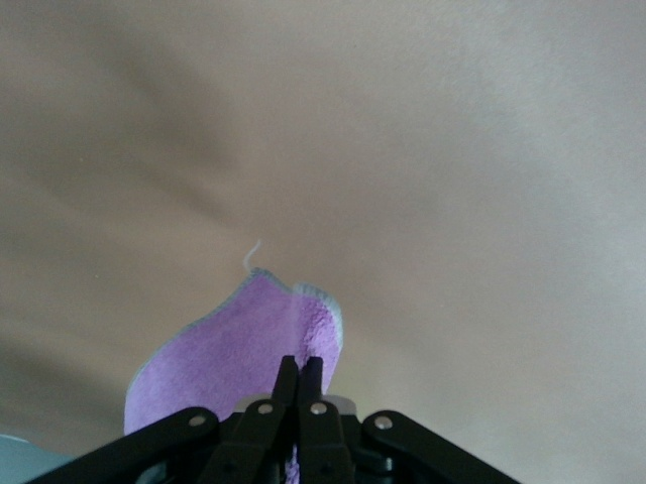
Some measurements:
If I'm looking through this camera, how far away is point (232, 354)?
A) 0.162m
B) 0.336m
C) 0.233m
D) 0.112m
C
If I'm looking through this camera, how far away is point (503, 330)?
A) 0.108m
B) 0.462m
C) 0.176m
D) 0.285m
B
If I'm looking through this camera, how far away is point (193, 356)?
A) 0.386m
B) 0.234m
B
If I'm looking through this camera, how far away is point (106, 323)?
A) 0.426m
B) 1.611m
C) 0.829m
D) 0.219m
A
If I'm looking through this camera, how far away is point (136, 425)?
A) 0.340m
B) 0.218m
B
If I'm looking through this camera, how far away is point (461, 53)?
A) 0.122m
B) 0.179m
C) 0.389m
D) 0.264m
D
